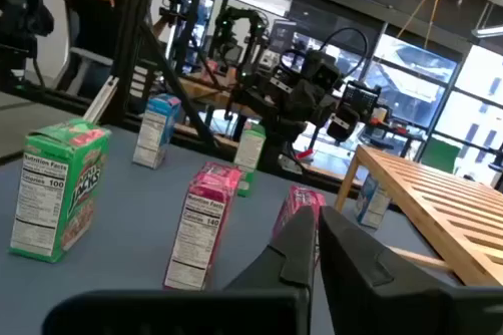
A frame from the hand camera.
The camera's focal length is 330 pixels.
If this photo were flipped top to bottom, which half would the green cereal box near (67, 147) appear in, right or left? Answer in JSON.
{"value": "left"}

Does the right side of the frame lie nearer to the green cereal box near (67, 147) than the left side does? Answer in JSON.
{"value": "no"}

